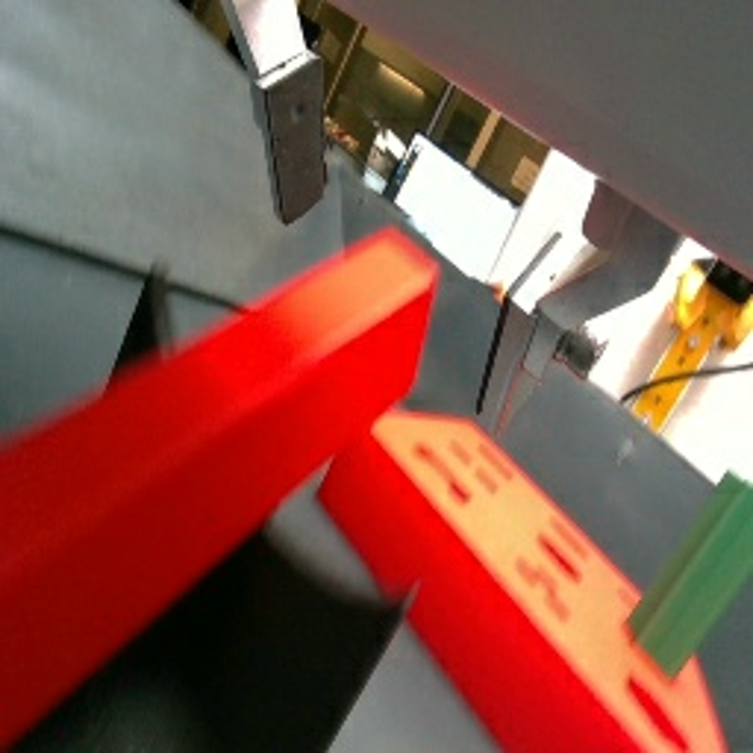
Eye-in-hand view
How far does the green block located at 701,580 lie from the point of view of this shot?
10.4 inches
